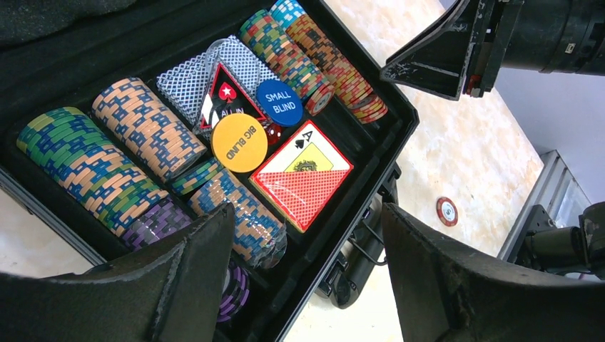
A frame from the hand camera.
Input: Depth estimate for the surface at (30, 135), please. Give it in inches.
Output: 6.7 inches
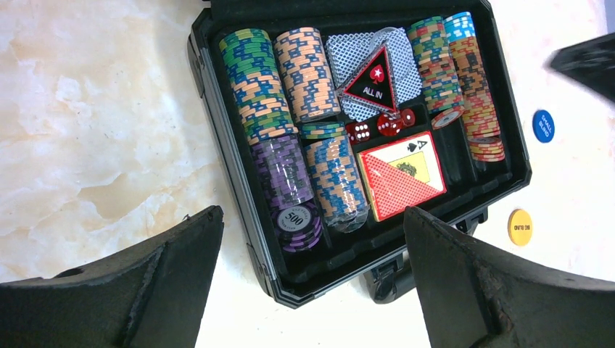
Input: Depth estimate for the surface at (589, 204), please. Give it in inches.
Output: 19.7 inches
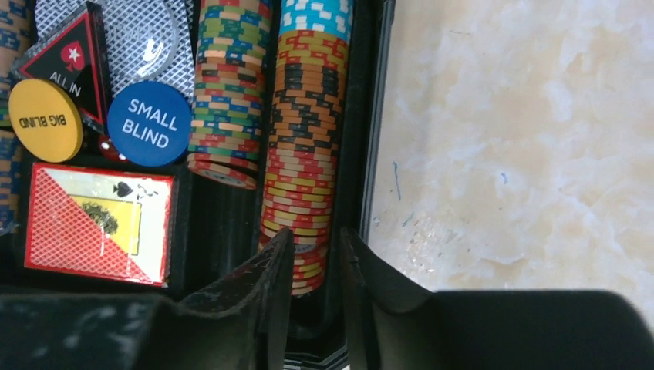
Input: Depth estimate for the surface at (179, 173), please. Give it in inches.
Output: 7.7 inches
